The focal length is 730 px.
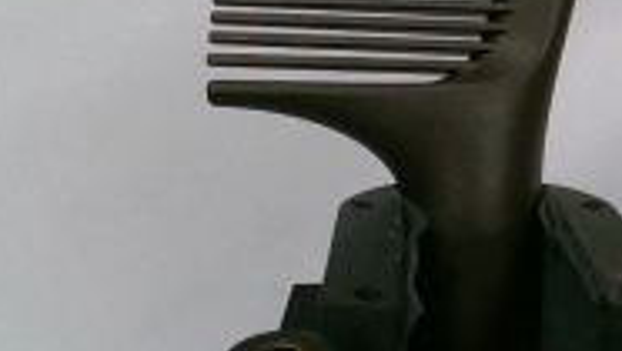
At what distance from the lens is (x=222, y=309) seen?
180 mm

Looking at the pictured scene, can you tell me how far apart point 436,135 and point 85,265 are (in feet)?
0.414

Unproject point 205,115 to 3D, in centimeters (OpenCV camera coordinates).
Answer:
(-2.9, -1.7, 21.8)

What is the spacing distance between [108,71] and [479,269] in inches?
6.58

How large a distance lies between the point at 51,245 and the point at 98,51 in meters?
0.069

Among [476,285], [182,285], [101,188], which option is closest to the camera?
[476,285]

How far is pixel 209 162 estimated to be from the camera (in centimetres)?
20.7

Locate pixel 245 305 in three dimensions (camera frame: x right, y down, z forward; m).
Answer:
(-0.015, 0.032, 0.179)

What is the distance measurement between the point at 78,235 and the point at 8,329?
29 mm

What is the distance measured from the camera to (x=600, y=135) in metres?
0.189

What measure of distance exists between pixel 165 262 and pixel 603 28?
0.141 meters

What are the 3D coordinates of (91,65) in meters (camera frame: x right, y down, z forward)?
(-0.065, -0.033, 0.237)

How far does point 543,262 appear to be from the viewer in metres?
0.096

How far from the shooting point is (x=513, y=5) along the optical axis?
0.321 ft

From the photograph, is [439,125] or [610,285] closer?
[610,285]

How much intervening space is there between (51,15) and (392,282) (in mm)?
206

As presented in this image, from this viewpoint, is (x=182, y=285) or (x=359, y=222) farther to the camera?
(x=182, y=285)

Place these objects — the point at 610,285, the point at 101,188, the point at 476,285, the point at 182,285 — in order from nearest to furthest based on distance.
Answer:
1. the point at 610,285
2. the point at 476,285
3. the point at 182,285
4. the point at 101,188

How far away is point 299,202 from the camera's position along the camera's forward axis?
0.194 metres

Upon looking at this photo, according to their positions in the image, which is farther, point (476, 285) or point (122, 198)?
point (122, 198)

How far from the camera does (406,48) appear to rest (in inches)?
3.90

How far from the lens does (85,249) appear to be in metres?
0.198

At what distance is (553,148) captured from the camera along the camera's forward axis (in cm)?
18.9
